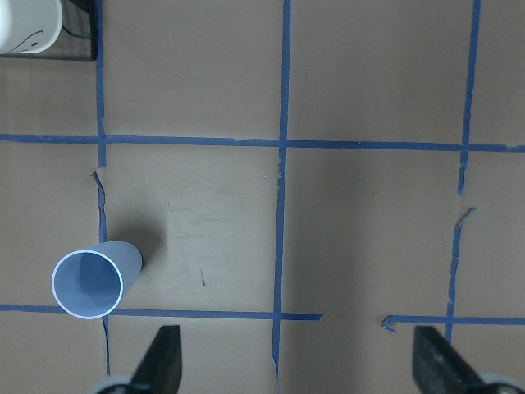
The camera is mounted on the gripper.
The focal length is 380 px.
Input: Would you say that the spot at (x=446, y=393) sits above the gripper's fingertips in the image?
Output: No
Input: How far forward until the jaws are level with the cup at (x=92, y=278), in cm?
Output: 32.1 cm
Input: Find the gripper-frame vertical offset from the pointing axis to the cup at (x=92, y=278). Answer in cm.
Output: 8.3 cm down
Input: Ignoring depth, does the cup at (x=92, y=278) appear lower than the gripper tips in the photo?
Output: No
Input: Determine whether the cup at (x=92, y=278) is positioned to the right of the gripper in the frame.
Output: No
